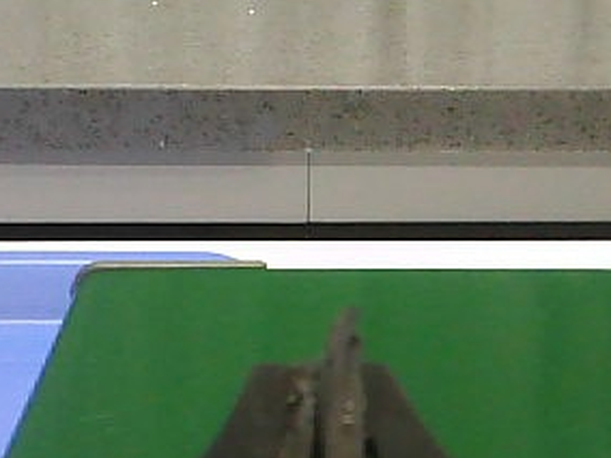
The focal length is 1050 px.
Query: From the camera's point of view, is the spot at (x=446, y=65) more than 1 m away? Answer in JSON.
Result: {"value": false}
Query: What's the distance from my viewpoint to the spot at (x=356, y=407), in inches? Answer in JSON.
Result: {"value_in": 4.2}
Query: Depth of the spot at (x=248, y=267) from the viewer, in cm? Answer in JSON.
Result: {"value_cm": 44.5}
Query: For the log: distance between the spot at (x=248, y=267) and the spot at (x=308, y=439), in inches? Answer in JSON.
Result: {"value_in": 13.3}
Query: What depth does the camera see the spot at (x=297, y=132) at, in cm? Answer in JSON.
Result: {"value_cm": 60.4}
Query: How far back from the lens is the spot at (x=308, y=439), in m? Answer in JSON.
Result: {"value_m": 0.107}
